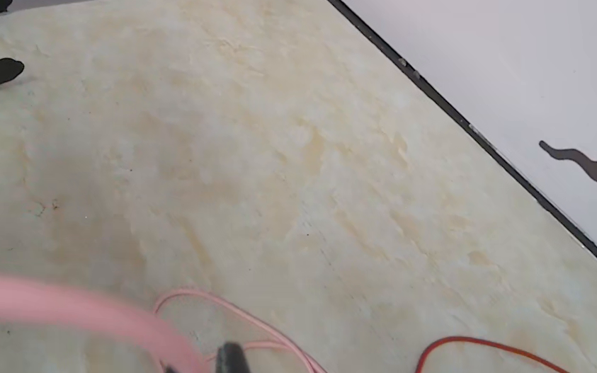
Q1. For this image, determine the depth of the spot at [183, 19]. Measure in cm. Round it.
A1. 60 cm

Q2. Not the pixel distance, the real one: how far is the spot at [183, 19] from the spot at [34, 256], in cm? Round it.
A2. 36 cm

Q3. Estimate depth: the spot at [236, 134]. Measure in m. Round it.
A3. 0.50 m

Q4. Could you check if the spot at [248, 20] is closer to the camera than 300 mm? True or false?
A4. False

